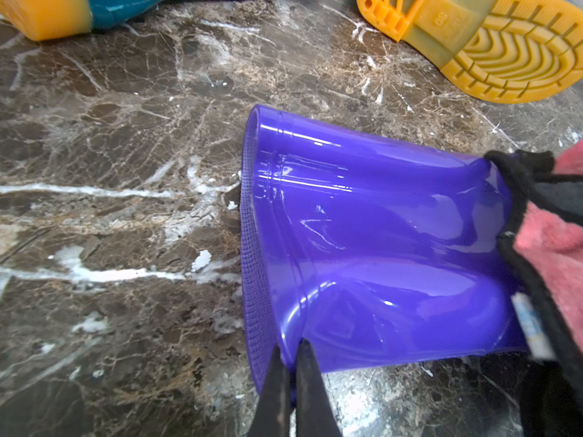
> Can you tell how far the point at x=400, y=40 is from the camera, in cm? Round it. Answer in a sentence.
Looking through the camera, the point at x=400, y=40 is about 28 centimetres away.
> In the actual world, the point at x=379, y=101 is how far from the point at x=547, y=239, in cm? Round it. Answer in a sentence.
Taking depth into account, the point at x=379, y=101 and the point at x=547, y=239 are 16 centimetres apart.
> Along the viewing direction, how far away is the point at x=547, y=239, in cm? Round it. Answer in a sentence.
Measured from the camera, the point at x=547, y=239 is 14 centimetres away.
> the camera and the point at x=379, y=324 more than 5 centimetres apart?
yes
